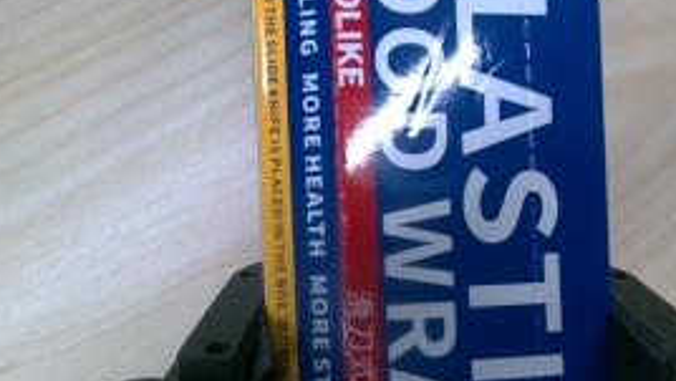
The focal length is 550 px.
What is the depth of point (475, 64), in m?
0.086
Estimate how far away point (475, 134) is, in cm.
8.5
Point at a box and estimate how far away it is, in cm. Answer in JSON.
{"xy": [430, 99], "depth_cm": 8.5}
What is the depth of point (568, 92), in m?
0.087
